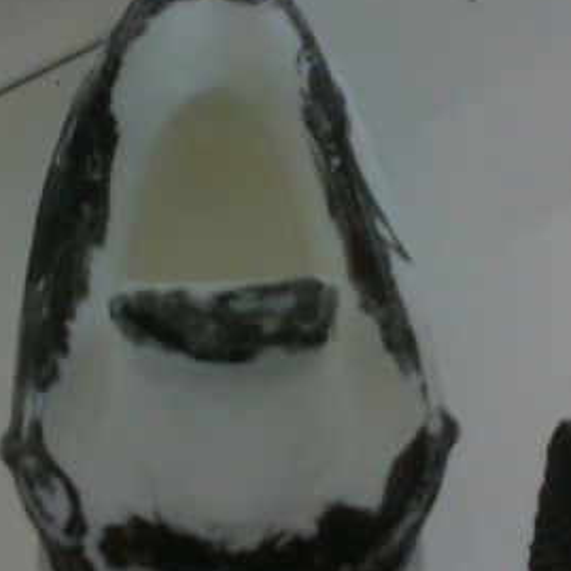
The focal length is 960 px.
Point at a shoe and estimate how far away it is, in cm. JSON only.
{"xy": [228, 308], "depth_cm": 9.9}
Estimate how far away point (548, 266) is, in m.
0.184
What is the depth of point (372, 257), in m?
0.111
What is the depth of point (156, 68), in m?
0.125
